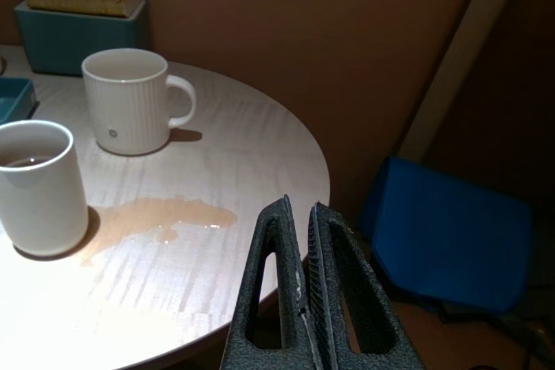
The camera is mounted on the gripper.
I'm trying to figure out the layout here. Is the ribbed cup at 128,99 on the left or the right of the slimmer smooth white cup at 32,189 in the photo? -> right
Considering the gripper fingers open to 9.2 centimeters, is the ribbed cup at 128,99 narrow enough to fit between them? Answer yes or no. -> no
Which direction, right or left, gets the tea puddle at 158,216 over to the slimmer smooth white cup at 32,189? -> left
